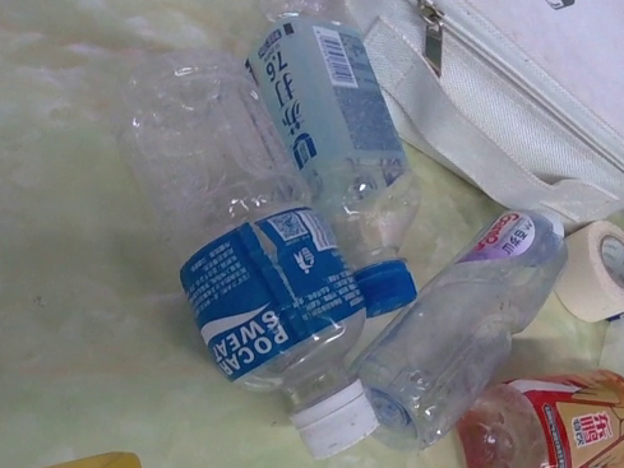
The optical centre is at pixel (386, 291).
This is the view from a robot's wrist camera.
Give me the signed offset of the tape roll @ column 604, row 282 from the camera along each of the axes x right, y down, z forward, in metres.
[0.146, -0.006, 0.335]

